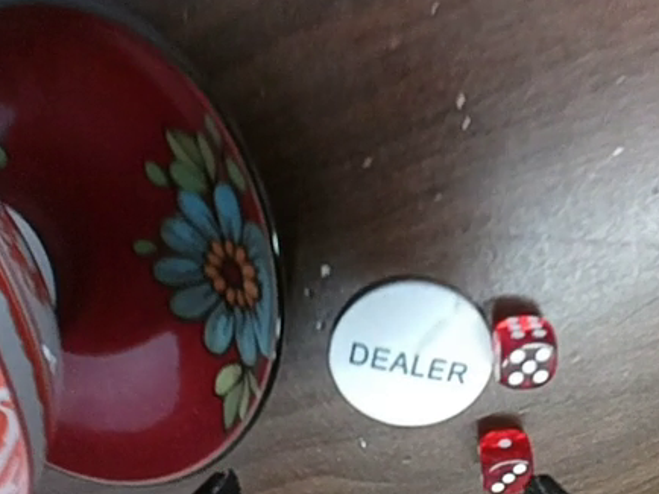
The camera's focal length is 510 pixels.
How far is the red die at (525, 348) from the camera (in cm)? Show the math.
Actual size ≈ 2.0 cm
Edges: (525, 316), (525, 388)
Apparent size = 388 - 316 = 72 px
Depth = focal length × actual size / apparent size = 510 × 2.0 / 72 = 14.2 cm
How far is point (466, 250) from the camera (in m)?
0.137
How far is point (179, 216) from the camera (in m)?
0.131
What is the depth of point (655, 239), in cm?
13.3
